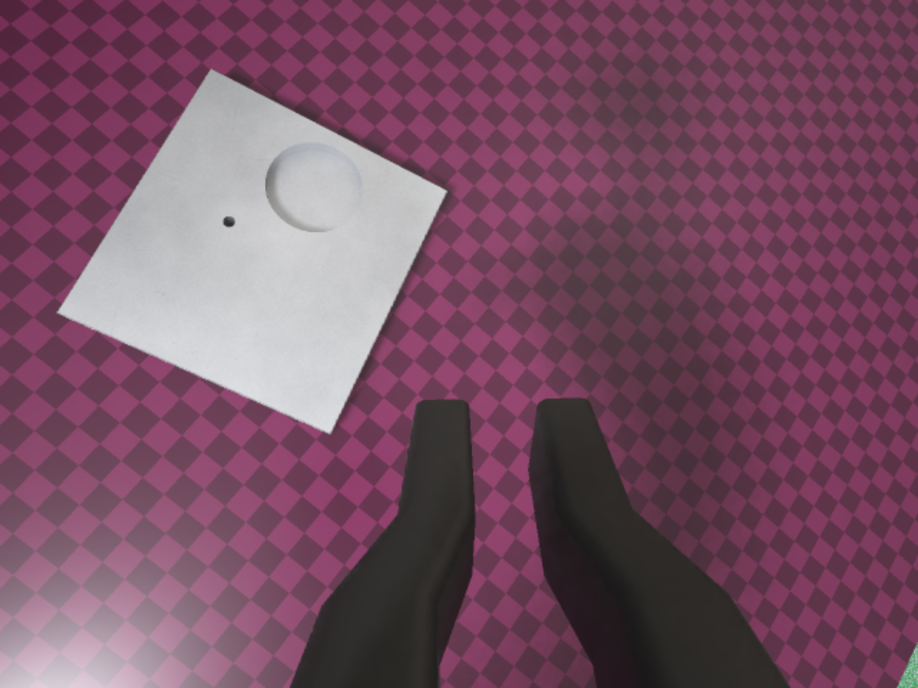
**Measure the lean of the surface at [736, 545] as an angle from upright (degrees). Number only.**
90

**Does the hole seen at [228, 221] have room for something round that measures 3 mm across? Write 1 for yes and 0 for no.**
1

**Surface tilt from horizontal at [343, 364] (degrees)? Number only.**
0

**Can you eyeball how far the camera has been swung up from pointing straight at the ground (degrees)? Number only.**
16

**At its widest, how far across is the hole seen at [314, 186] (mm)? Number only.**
42

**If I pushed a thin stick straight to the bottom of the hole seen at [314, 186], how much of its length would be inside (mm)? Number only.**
8

